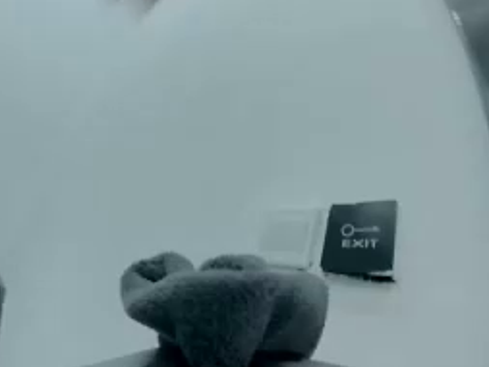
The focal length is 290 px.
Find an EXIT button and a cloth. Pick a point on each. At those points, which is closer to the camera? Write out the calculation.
EXIT button: at (360, 238), depth ≈ 29.9 cm
Cloth: at (223, 354), depth ≈ 8.6 cm
Depths: 8.6 < 29.9
Answer: cloth
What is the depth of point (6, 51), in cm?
220.8
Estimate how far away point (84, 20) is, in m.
2.76
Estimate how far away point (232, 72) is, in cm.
72.6
